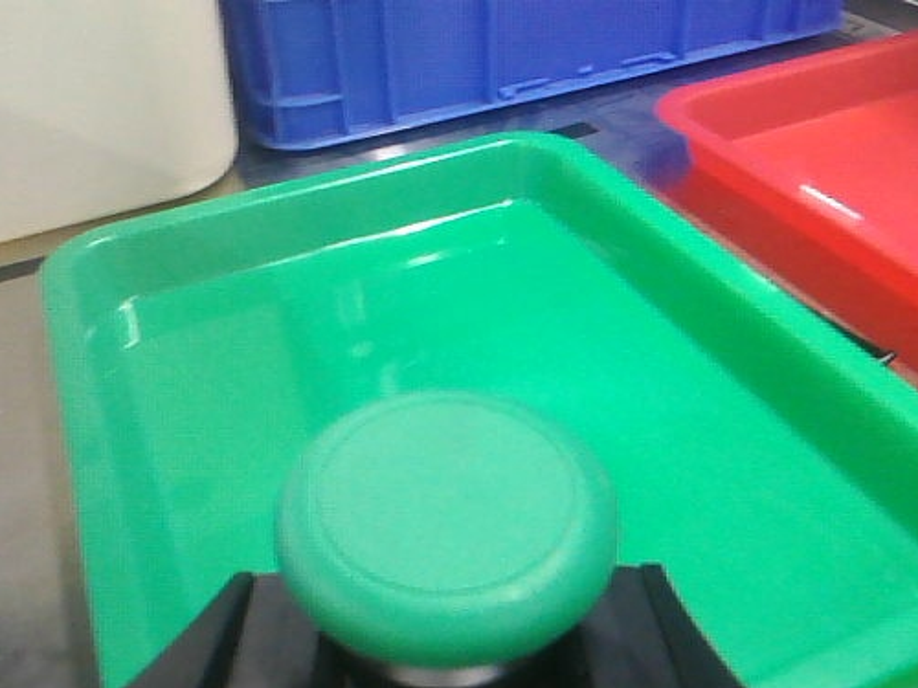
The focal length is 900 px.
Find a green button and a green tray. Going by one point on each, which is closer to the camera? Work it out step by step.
Green button: at (445, 521), depth ≈ 9.0 cm
Green tray: at (838, 531), depth ≈ 29.0 cm
Comparison: 9.0 < 29.0
Closer to the camera: green button
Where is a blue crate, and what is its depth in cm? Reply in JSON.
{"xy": [327, 72], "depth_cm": 50.5}
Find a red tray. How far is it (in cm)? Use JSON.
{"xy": [882, 173], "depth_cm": 47.5}
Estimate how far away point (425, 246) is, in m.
0.442
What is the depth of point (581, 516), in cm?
9.0
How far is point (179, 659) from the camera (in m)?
0.090
